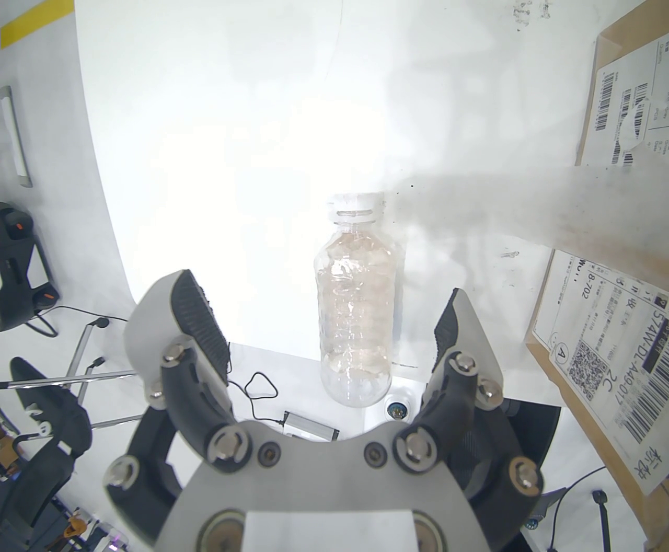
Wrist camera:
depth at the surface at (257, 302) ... 28.3 cm
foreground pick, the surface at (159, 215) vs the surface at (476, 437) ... the surface at (476, 437)
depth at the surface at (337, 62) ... 18.0 cm
